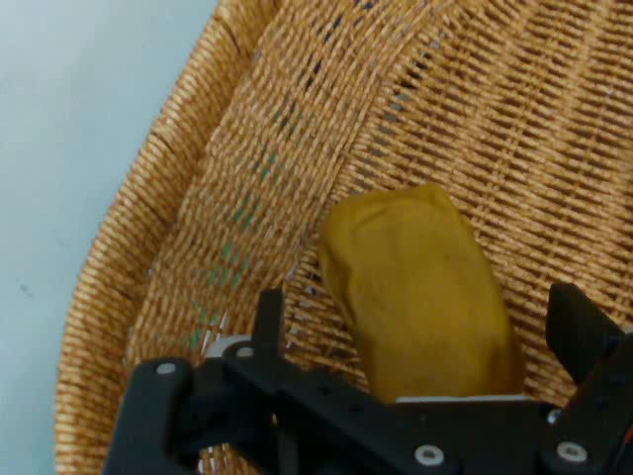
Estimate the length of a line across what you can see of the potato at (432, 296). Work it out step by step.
Actual span: about 4.9 cm
Edges: (352, 332), (491, 270)
Span in pixels = sqrt((491 - 352)^2 + (332 - 270)^2) = 152 px
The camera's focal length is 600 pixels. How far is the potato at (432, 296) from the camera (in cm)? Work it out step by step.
Depth = focal length * actual span / span in pixels = 600 * 4.9 / 152 = 19.3 cm
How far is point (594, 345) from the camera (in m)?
0.151
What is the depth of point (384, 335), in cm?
18.8
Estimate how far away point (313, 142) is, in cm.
25.4
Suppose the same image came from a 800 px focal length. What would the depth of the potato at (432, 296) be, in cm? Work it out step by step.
Depth = focal length * actual span / span in pixels = 800 * 4.9 / 152 = 25.8 cm
